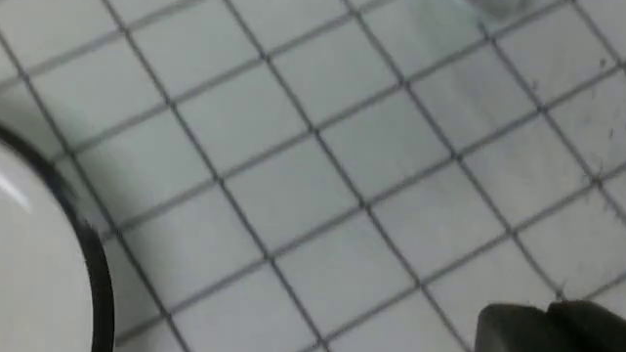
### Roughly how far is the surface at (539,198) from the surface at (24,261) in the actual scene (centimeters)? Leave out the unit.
21.6

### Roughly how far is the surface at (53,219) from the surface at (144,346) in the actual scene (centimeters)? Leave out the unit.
6.0

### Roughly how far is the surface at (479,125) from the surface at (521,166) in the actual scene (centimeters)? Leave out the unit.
2.5

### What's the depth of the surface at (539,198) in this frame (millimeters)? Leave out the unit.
393

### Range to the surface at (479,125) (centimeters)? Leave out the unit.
39.7

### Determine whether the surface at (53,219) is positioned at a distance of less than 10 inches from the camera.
no

